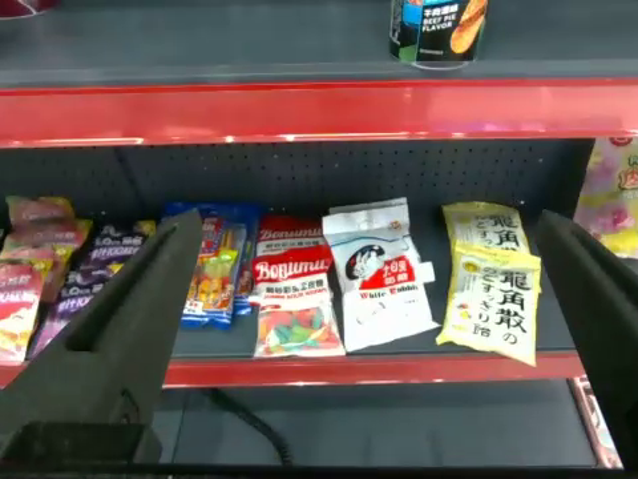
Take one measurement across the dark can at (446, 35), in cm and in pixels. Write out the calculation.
True size ≈ 5.9 cm
Edges: (390, 35), (479, 35)
Size in pixels = 479 - 390 = 89 px
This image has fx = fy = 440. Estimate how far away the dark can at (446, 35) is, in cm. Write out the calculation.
Depth = focal length · true size / size in pixels = 440 · 5.9 / 89 = 29.2 cm
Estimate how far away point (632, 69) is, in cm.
29.7
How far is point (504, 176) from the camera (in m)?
0.751
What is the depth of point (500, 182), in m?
0.760
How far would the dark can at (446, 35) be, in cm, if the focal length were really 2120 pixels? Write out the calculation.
Depth = focal length · true size / size in pixels = 2120 · 5.9 / 89 = 140.5 cm
